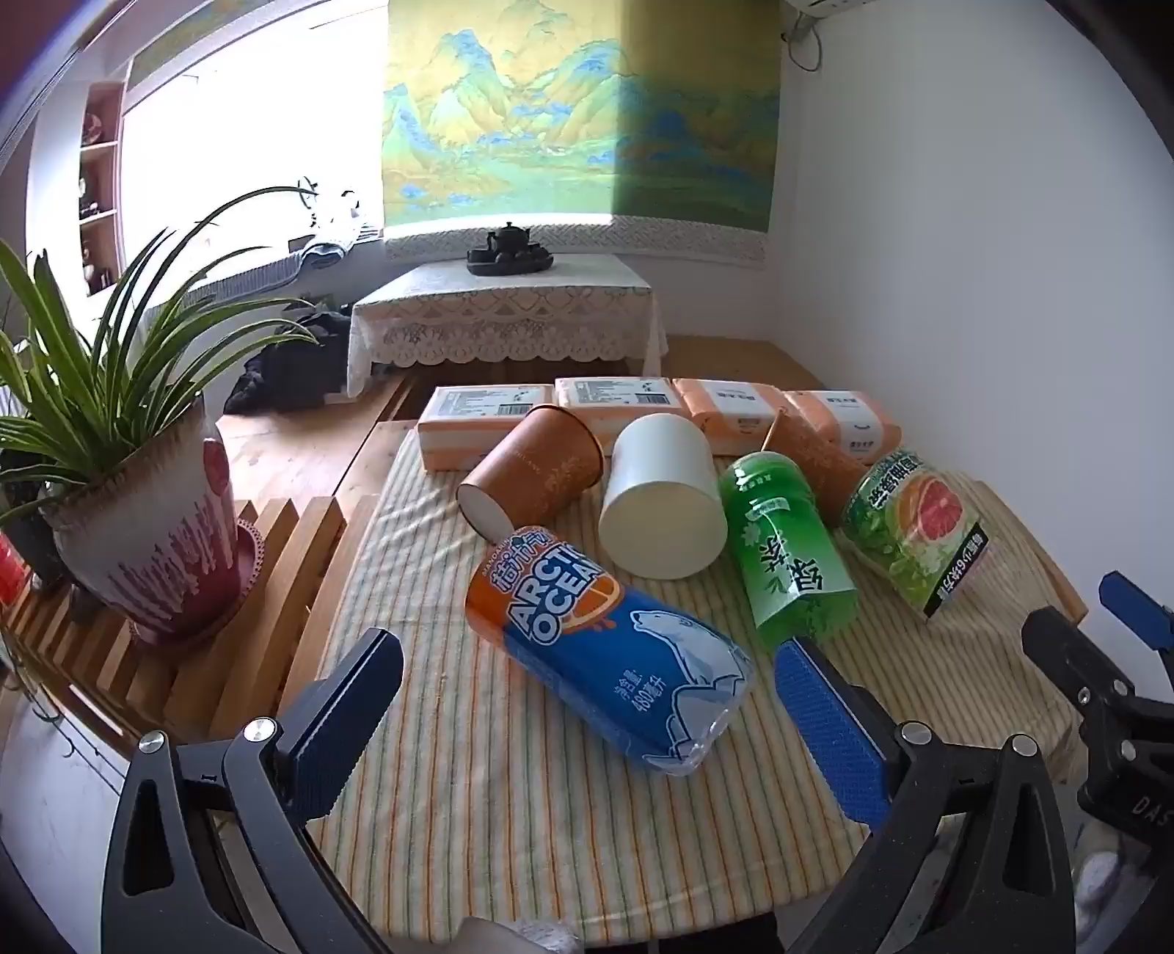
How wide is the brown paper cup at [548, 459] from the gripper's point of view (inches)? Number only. 2.4
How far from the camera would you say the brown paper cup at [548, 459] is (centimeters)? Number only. 28.8
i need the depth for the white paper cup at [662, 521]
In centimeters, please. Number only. 25.6
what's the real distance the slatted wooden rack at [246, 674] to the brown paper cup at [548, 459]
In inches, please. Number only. 10.1
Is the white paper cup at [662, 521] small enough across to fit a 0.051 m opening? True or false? False
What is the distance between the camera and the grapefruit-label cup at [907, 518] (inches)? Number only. 9.3
